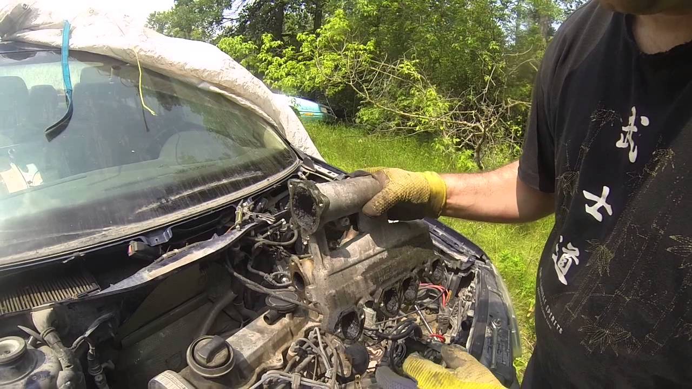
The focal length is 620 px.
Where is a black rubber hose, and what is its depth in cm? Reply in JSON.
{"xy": [216, 312], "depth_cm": 111.7}
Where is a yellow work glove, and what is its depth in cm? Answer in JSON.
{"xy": [452, 374], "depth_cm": 87.8}
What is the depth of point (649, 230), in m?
0.692
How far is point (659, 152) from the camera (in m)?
0.688
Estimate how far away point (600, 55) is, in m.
0.762
